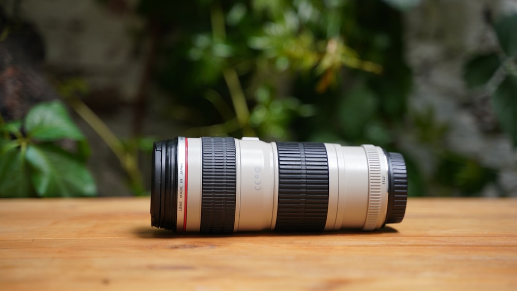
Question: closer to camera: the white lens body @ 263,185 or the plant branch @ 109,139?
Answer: the white lens body

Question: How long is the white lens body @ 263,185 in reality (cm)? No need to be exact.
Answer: roughly 17 centimeters

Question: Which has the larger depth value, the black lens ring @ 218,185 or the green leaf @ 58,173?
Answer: the green leaf

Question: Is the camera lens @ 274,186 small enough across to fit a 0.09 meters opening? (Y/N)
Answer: Y

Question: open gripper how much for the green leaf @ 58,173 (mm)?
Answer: roughly 53 millimeters

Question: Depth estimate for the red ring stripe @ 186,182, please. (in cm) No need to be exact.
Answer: roughly 55 centimeters

